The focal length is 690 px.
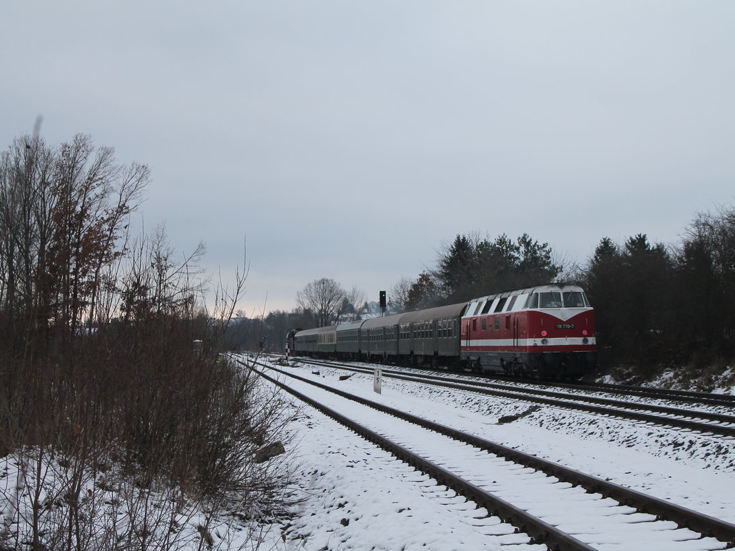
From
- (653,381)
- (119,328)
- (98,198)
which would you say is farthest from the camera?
(653,381)

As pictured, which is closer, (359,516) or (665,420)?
(359,516)

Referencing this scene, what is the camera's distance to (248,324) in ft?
27.1

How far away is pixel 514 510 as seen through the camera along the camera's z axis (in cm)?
642

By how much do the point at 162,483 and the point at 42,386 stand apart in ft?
5.47

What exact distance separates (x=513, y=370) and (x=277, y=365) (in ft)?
87.1

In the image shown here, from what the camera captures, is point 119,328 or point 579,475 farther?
point 579,475

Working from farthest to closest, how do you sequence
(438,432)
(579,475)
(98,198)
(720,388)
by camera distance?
(720,388) > (438,432) > (98,198) > (579,475)

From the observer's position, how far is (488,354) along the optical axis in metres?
26.1

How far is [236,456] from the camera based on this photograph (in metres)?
7.86

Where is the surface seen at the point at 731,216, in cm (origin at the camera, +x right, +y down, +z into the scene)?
(1296, -209, 2441)

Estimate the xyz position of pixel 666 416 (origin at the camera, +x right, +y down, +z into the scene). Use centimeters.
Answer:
(573, 270, 1315)

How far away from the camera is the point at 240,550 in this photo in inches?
216

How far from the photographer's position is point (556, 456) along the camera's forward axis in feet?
31.9

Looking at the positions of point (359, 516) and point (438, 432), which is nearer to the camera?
point (359, 516)

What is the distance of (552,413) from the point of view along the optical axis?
14.6m

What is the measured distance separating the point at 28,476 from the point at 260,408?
547 cm

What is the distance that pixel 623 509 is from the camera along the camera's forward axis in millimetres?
6693

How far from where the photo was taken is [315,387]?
25.9 metres

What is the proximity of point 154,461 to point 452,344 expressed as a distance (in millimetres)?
24791

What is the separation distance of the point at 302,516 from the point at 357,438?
468 cm

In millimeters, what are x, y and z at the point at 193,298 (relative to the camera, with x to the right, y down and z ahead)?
(-1854, 248, 7460)

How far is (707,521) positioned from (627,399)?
1187cm
